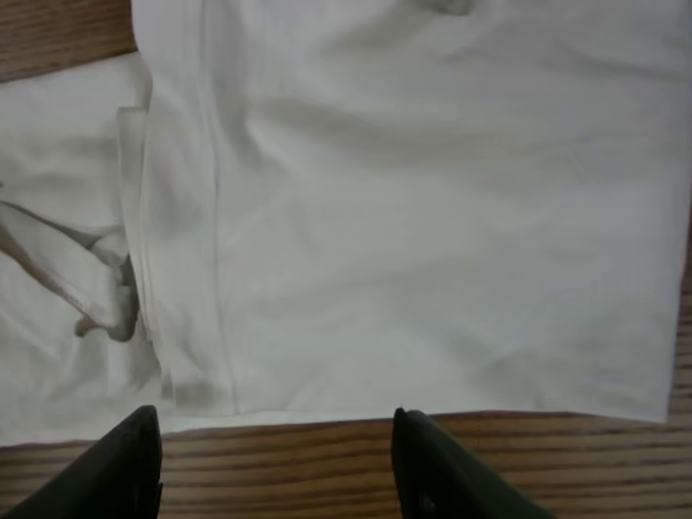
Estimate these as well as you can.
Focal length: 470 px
- In the wrist camera, up or down from the end effector centerline, how far is the white cloth at pixel (385, 188) in centimeters? Leave out the unit. Use signs: + is down.
= -2.0
- Estimate how much forward motion is left before the fingertips come level with the white cloth at pixel (385, 188). I need it in centimeters. Leave out the unit.
= 10.5
- Relative to my fingertips, how far to the side is the white cloth at pixel (385, 188) in centimeters? Leave out the unit. Positive means right.
= 3.8
